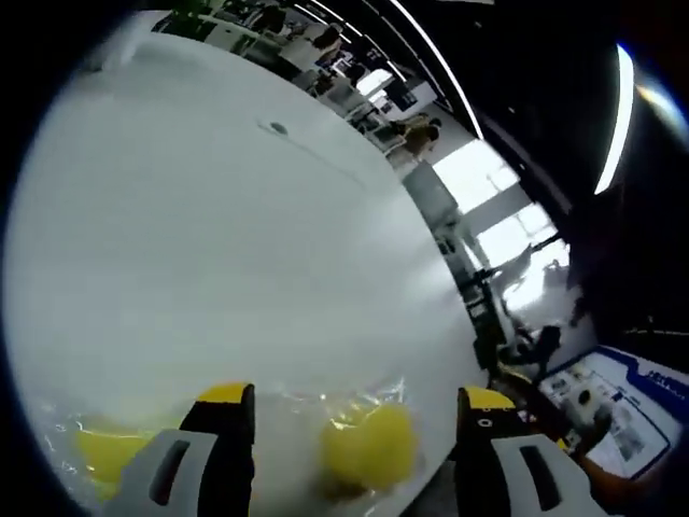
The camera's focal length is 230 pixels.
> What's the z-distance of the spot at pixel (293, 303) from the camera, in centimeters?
Approximately 19.6 centimeters.
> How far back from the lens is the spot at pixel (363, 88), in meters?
Maybe 4.606 meters.
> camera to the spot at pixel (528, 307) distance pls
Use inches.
Somewhere near 130.0 inches.
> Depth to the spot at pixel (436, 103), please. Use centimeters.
Close to 476.4 centimeters.
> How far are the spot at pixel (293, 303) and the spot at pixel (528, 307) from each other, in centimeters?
Roughly 449.2 centimeters in a straight line.
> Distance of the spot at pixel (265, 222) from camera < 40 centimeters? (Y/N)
Y
